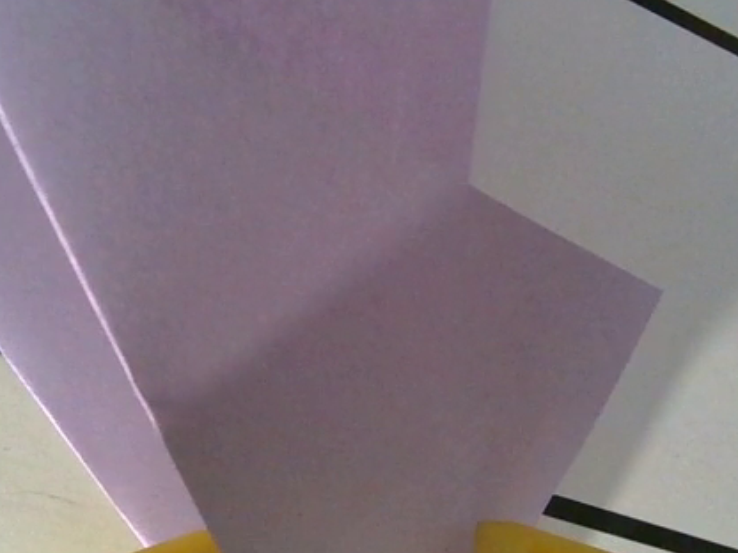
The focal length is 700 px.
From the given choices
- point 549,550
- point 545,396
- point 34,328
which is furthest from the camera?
point 545,396

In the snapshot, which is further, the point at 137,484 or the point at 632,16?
the point at 632,16

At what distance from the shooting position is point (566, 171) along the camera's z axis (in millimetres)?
133

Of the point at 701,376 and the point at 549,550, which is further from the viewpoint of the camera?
the point at 701,376

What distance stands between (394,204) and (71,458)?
0.210ft

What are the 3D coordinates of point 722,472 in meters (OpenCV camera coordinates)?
(0.068, 0.038, 0.135)

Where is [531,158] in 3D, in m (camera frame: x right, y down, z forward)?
(0.030, -0.021, 0.131)

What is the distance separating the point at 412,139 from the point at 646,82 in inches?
2.07

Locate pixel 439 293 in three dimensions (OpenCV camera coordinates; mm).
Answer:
(12, 3, 118)

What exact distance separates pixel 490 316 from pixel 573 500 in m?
0.04

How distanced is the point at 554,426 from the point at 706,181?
0.06 metres

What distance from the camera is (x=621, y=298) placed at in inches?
5.22

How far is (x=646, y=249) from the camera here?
136mm

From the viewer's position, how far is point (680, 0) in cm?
14.6

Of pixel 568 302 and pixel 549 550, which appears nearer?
pixel 549 550

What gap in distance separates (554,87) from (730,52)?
43mm

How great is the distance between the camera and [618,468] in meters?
0.13

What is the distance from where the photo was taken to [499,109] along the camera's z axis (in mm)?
130

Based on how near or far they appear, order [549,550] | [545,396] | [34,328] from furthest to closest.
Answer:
[545,396] → [34,328] → [549,550]

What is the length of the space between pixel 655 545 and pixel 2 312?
0.12 meters

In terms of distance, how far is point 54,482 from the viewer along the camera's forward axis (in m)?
0.10

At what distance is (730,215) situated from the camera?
0.469ft

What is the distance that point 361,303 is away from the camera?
0.11 m
